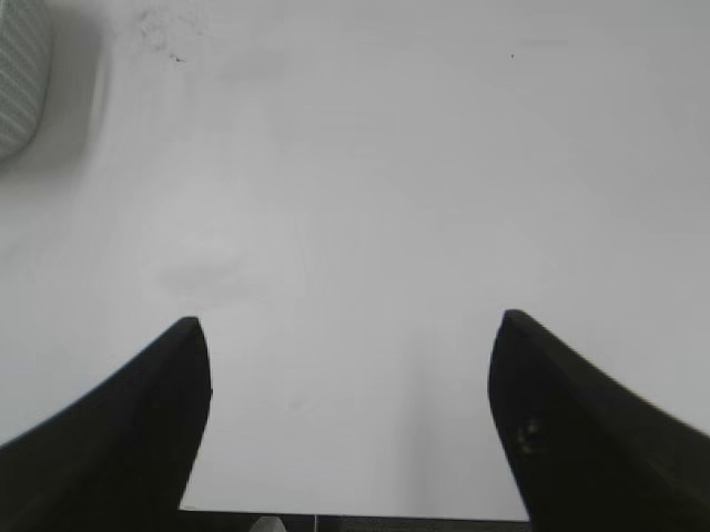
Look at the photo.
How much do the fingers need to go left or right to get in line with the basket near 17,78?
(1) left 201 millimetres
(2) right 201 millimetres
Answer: 1
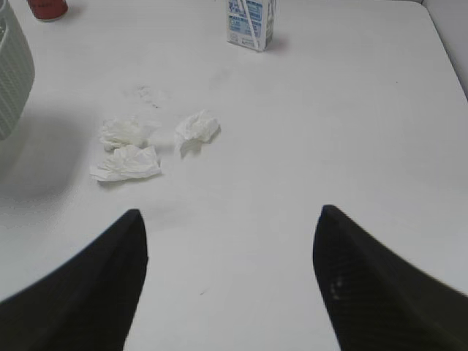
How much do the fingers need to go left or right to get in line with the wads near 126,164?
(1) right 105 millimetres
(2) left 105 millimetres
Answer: 2
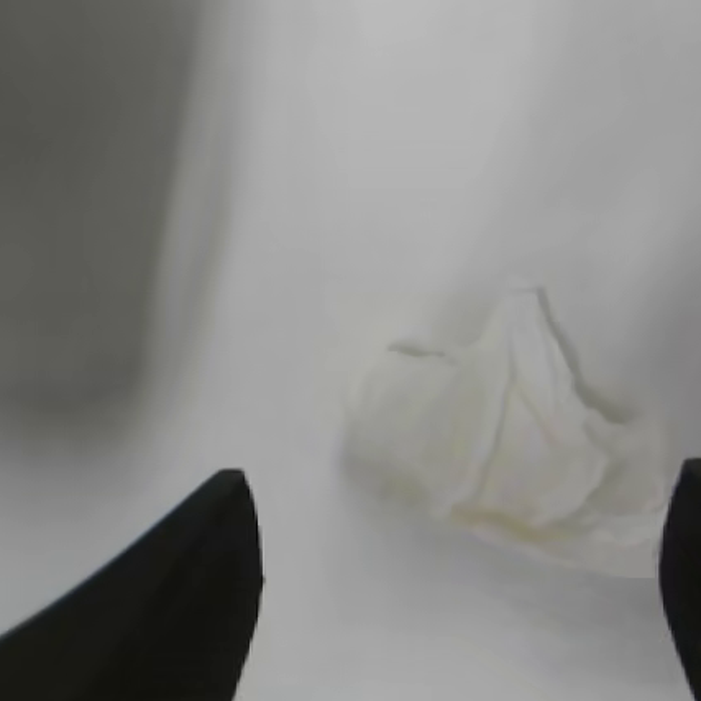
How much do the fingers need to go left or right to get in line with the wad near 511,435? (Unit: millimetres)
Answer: right 11 millimetres
